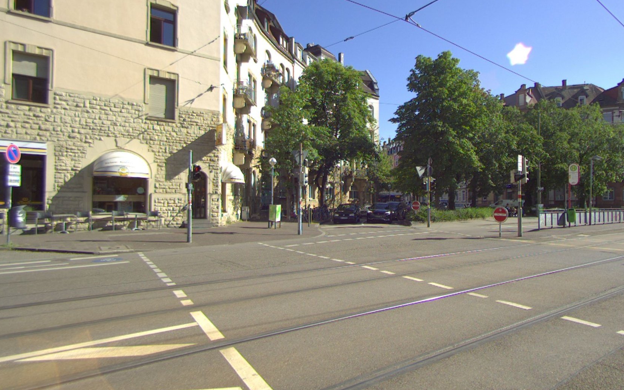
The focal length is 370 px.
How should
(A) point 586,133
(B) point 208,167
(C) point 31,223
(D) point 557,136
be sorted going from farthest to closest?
(A) point 586,133 > (D) point 557,136 > (B) point 208,167 > (C) point 31,223

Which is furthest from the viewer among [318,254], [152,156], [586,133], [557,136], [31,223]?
[586,133]

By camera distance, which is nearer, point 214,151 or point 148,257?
point 148,257

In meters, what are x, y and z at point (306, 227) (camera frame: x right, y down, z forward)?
(-0.28, 1.60, 19.27)

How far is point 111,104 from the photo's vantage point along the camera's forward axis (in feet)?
56.8

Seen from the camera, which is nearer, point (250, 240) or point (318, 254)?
point (318, 254)

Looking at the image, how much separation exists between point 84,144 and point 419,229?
15.6 metres

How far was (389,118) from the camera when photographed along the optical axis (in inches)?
1174

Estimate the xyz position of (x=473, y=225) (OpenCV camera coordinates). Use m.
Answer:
(9.22, 1.65, 20.82)

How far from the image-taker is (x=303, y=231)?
17.1m

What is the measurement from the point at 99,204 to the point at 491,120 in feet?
102

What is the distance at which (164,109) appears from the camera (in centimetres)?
1878

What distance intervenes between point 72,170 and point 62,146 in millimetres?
1027

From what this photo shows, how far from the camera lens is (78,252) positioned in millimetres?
11484

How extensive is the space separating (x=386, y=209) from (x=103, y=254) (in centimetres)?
1977

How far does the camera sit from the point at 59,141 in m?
16.3

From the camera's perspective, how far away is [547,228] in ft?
56.8

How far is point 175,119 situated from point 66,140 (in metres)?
4.61

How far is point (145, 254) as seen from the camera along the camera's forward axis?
1050 centimetres

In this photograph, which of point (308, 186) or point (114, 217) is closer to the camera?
point (114, 217)

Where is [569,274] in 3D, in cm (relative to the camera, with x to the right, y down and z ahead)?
(495, 148, 692)

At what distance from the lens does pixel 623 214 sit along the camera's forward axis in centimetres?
2552

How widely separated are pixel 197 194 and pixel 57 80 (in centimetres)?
751
